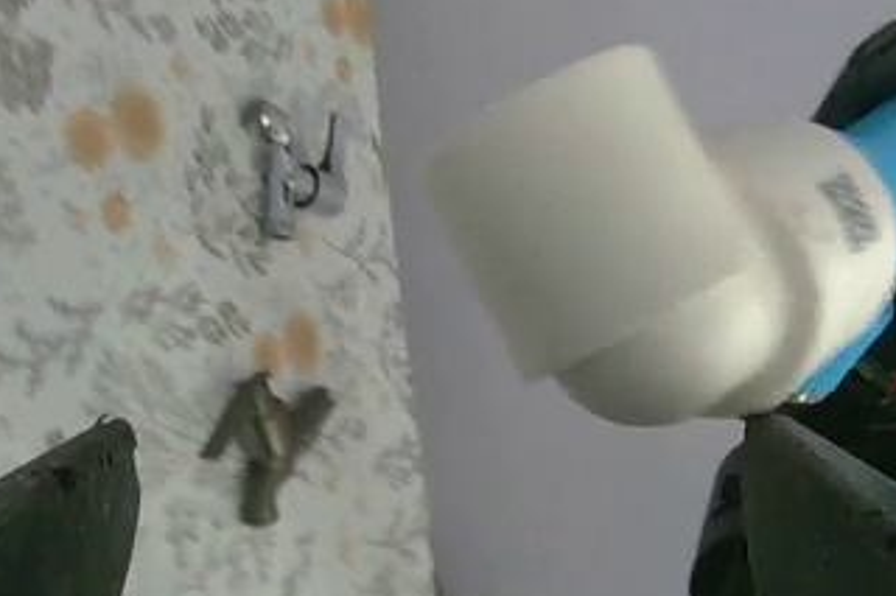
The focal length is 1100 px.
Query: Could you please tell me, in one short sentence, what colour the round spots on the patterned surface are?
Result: The round spots are orange.
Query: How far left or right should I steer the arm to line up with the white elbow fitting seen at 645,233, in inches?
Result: Right 1.0 inches.
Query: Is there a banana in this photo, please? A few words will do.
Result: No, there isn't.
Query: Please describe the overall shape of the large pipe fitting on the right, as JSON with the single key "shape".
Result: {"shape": "bent elbow"}
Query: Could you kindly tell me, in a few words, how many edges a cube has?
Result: Twelve edges.
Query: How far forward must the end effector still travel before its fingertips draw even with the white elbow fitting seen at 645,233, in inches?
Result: 0.2 inches.
